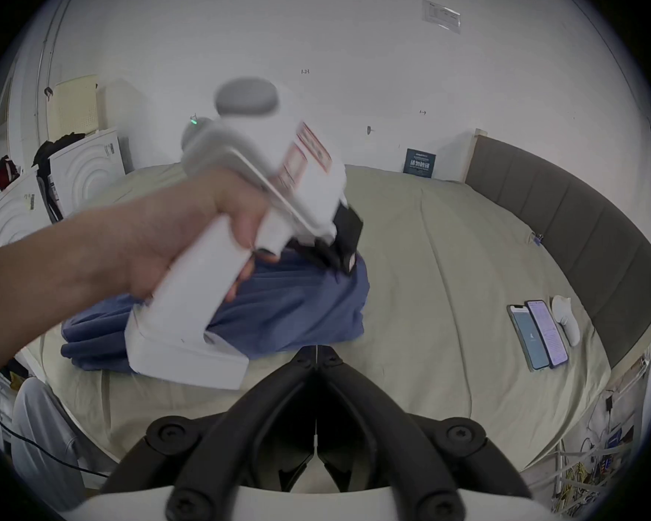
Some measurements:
(1) Give me the depth of point [480, 203]. Answer in m. Roughly is fine.
Solution: 0.68 m
(2) Give me the depth of point [361, 287]. Answer in m. Roughly is fine.
Solution: 0.28 m
(3) Give me the depth of point [468, 302]. Answer in m. Roughly is fine.
Solution: 0.31 m
(4) Give me the depth of point [323, 122]. Answer in m. Roughly is fine.
Solution: 0.91 m
(5) Give me the depth of point [367, 195]. Answer in m. Roughly is fine.
Solution: 0.62 m
(6) Give me the depth of point [371, 104]. Answer in m. Roughly is fine.
Solution: 0.84 m
(7) What depth does the camera see point [468, 121] at? Answer in m. Roughly is fine.
Solution: 0.82 m
